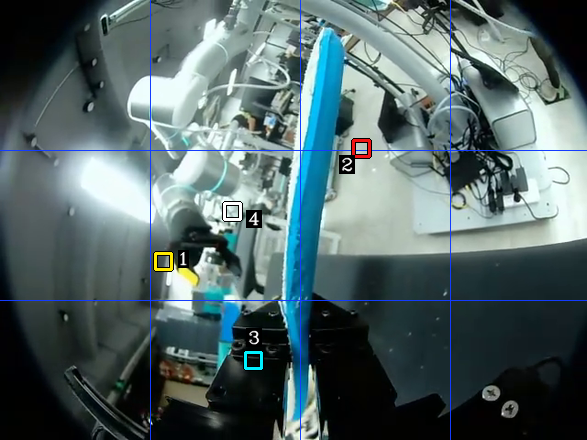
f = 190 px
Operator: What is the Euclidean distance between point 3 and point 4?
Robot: About 374 cm, straight-line.
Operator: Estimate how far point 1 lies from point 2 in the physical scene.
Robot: Around 515 cm, point to point.
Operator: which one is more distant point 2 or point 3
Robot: point 2
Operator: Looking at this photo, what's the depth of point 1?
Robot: Estimated at 416 cm.
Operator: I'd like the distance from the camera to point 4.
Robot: It's about 357 cm away.
